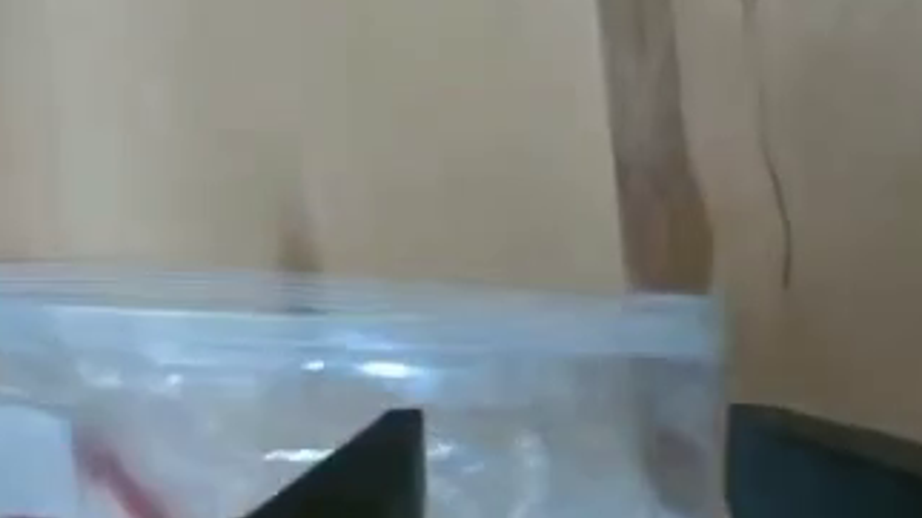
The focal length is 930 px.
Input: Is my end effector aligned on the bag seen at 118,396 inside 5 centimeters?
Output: no
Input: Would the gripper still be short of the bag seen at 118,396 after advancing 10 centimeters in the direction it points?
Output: no
